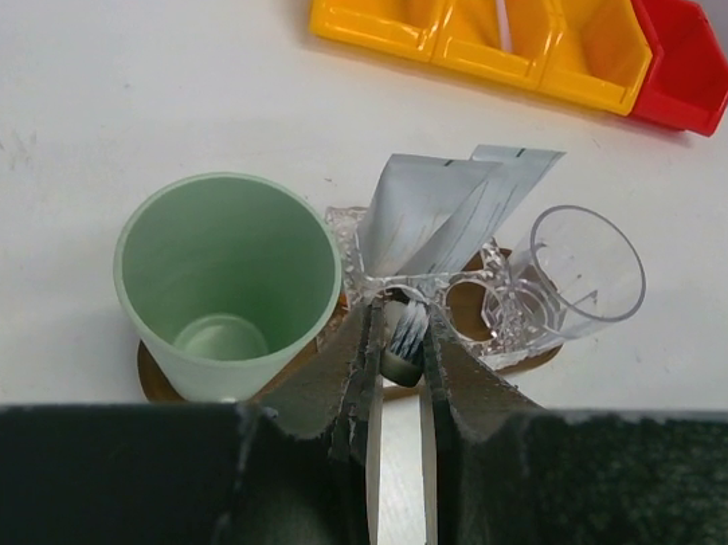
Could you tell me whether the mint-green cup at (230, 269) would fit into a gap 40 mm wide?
No.
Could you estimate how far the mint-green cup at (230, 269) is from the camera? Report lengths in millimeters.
Maybe 284 mm.
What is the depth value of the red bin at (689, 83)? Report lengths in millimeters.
Looks like 651 mm.
